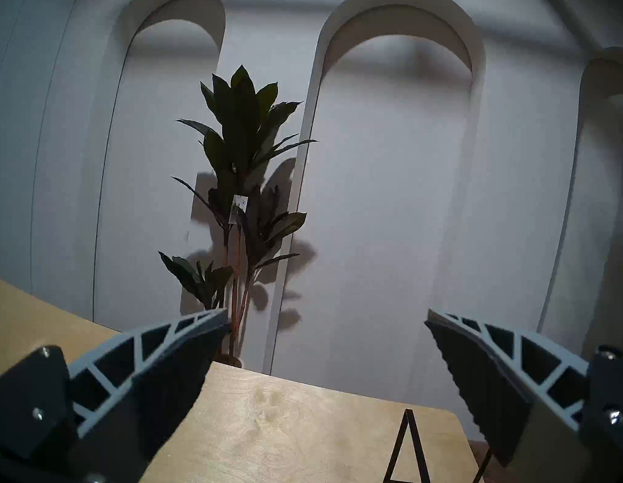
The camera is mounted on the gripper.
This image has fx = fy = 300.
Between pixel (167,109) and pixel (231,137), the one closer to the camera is pixel (231,137).
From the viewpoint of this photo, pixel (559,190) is 3.9 ft away.
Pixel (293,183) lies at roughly 4.7 ft from the camera.
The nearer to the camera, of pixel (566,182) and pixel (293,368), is pixel (566,182).
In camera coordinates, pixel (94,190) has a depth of 5.8 ft.
